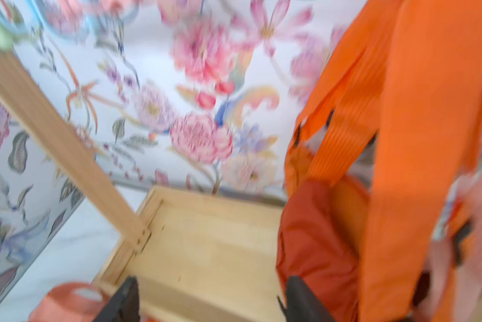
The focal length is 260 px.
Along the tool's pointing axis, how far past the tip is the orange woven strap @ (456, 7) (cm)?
roughly 5.9 centimetres
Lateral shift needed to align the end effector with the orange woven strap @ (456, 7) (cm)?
10.3 centimetres right
